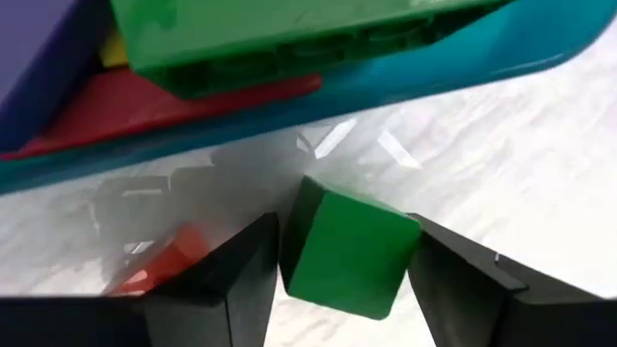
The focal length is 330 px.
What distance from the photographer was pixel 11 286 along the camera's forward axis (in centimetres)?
10.5

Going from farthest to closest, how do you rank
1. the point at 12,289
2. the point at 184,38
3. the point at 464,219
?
the point at 464,219
the point at 12,289
the point at 184,38

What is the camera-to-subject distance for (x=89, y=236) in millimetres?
108

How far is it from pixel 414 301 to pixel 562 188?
0.274 ft

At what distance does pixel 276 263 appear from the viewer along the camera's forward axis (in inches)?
4.00

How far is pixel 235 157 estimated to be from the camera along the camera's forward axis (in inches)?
4.49

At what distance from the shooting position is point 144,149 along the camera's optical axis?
0.277ft

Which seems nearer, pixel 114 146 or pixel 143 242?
pixel 114 146

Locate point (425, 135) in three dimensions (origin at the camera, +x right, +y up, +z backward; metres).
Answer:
(0.046, 0.015, -0.131)

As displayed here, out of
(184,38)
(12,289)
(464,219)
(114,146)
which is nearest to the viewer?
(184,38)

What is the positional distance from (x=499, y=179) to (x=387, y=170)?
51 mm

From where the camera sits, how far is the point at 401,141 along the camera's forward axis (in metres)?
0.129

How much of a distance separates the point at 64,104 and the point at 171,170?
4.1 cm

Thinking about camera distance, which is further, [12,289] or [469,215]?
[469,215]

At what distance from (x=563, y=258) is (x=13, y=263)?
0.713ft

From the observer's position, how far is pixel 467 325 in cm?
7.0

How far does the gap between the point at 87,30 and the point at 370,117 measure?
0.299ft

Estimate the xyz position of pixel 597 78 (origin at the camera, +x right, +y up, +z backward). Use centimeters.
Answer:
(12.4, 4.1, -14.2)

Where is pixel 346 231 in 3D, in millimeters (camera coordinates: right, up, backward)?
(10, -15, -84)

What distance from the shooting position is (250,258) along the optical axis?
7.3 cm

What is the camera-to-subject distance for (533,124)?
13.9 centimetres

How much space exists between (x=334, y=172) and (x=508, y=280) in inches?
2.77

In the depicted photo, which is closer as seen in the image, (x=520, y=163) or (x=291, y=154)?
(x=291, y=154)
